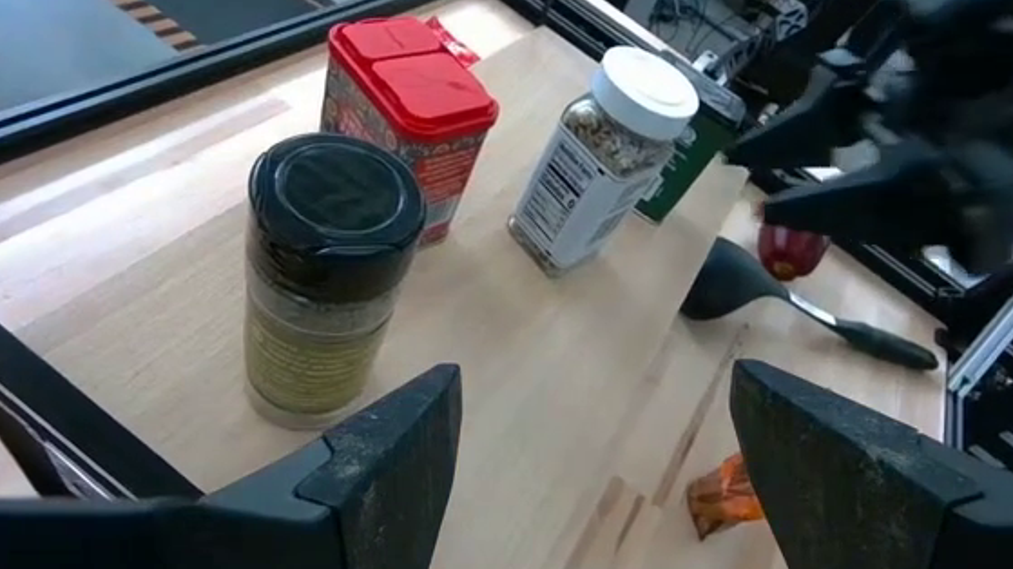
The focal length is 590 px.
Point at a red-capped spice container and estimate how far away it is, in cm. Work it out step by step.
Pixel: (410, 102)
Opposite edges: (332, 28), (467, 182)
Apparent size = √((467 − 332)² + (182 − 28)²) = 205 px
True size ≈ 8.0 cm
Distance = focal length × true size / apparent size = 590 × 8.0 / 205 = 23.0 cm
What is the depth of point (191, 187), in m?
0.42
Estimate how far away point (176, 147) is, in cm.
44.0
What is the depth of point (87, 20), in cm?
151.1
